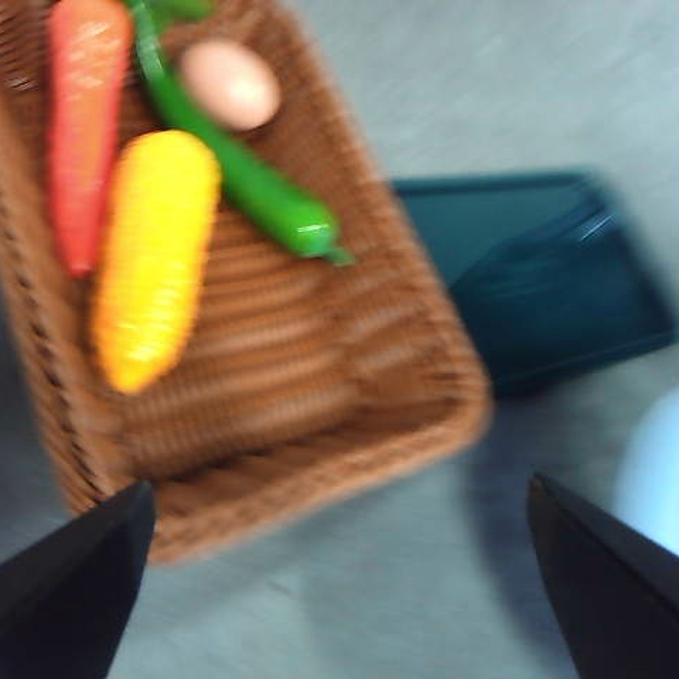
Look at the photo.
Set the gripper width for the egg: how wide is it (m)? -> 0.060
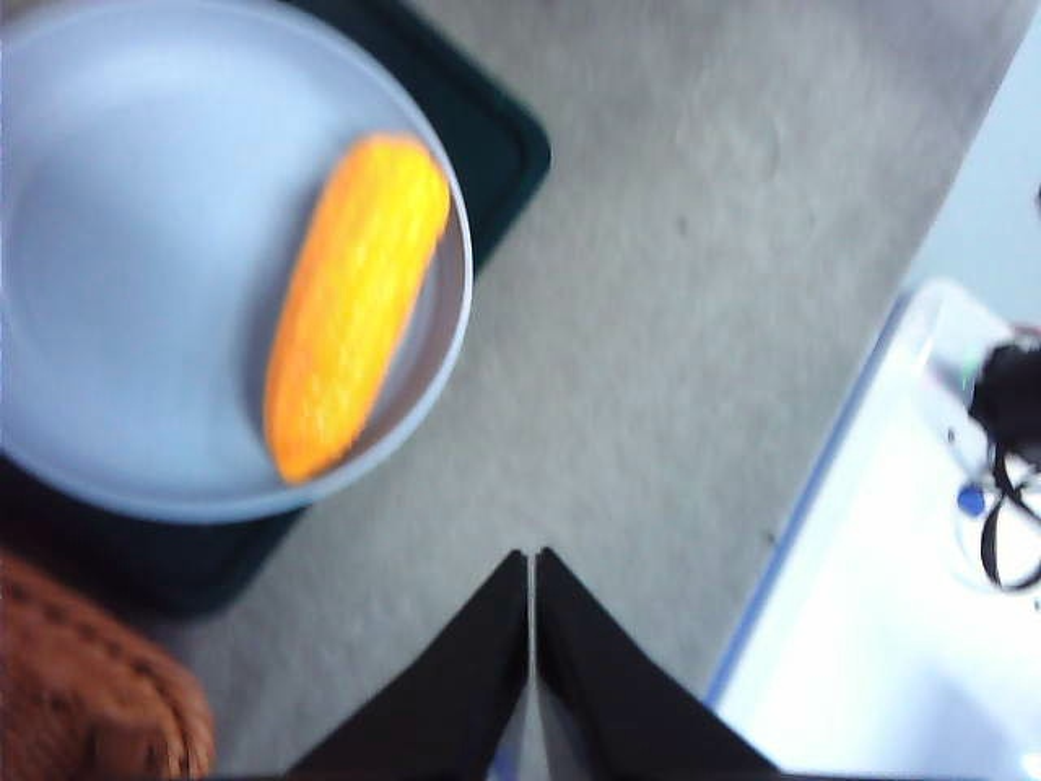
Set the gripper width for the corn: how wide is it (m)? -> 0.048
